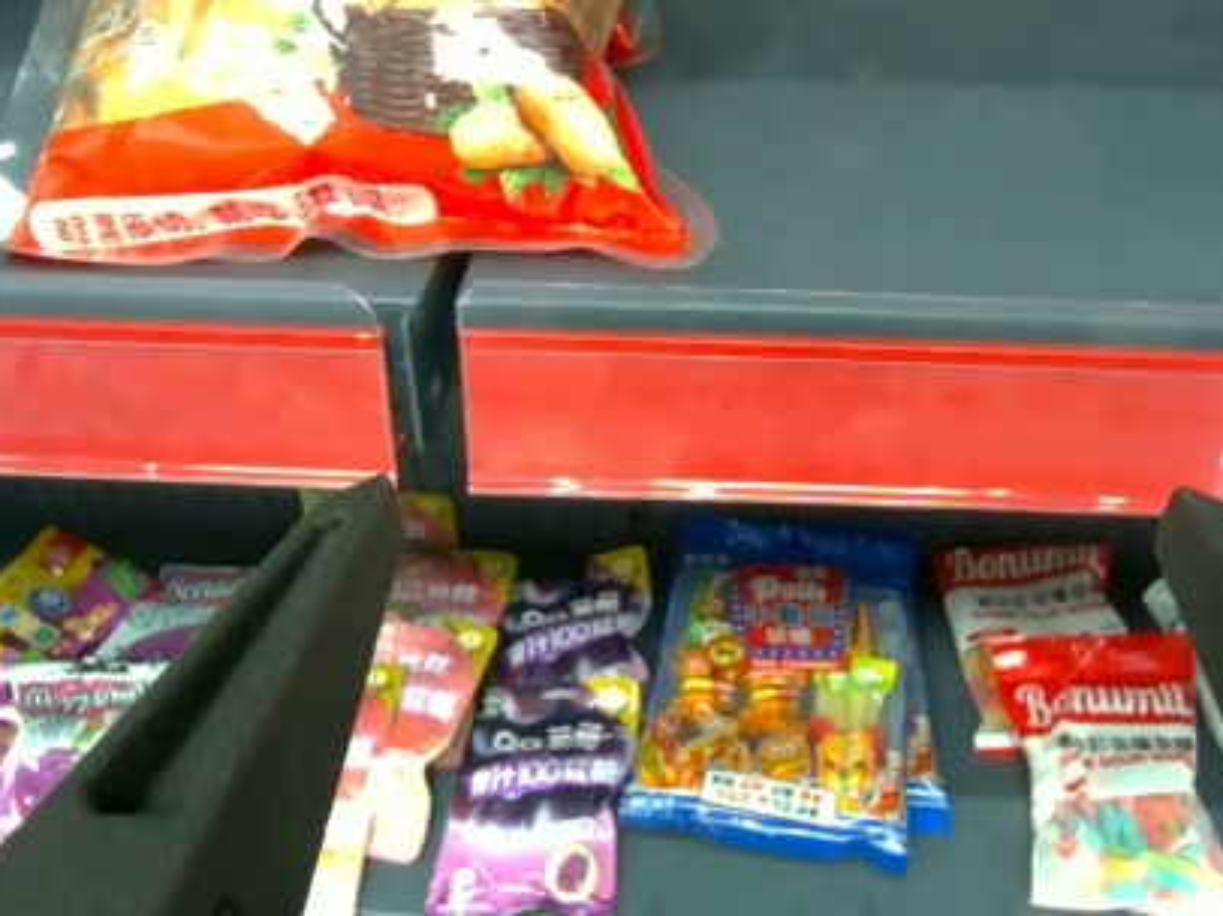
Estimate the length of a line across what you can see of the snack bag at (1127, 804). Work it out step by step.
Actual size ≈ 13.5 cm
Edges: (1100, 639), (1145, 913)
Size in the image = √((1145 - 1100)² + (913 - 639)²) = 278 px
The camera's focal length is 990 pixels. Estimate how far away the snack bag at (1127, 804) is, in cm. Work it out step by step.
Distance from the camera = focal length · actual size / size in the image = 990 · 13.5 / 278 = 48.1 cm
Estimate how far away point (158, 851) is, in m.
0.07
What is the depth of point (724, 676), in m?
0.50
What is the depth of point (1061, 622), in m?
0.53
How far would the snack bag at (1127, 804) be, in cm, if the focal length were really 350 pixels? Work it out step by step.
Distance from the camera = focal length · actual size / size in the image = 350 · 13.5 / 278 = 17.0 cm
